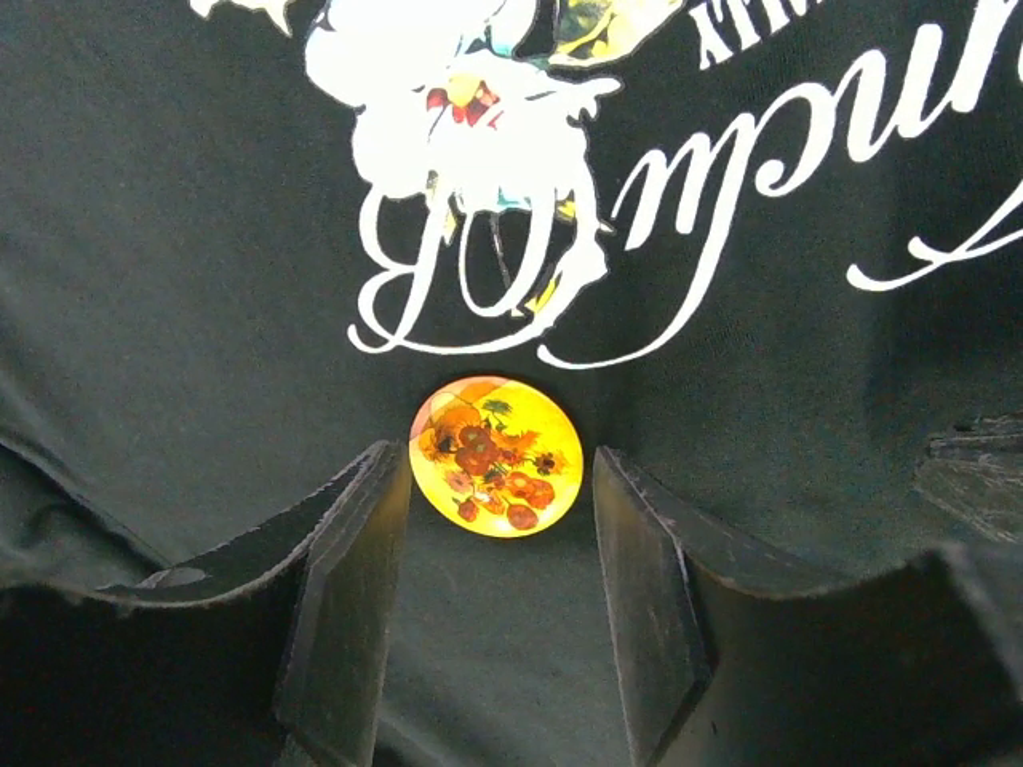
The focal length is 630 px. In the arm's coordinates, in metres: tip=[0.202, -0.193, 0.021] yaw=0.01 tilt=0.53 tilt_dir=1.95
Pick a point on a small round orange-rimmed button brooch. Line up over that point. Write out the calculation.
Small round orange-rimmed button brooch: at (496, 451)
Spot straight below the gripper: (500, 460)
Offset right in the image ≈ -0.001 m
Offset up in the image ≈ 0.002 m
Image right, in the arm's axes = (cos(yaw), sin(yaw)) = (cos(0.01), sin(0.01)) = (1.000, 0.010)
Image up, in the arm's axes = (-sin(yaw), cos(yaw)) = (-0.010, 1.000)
Move = offset right × image right + offset up × image up = -0.001 × (1.000, 0.010) + 0.002 × (-0.010, 1.000) = (-0.001, 0.002) m
New position = tip + move = (0.202, -0.193) + (-0.001, 0.002) = (0.201, -0.191) m
Length of the move = √((-0.001)² + 0.002²) = 0.002 m
Lined up to begin with (within 0.02 m)? 0.002 < 0.02, so yes
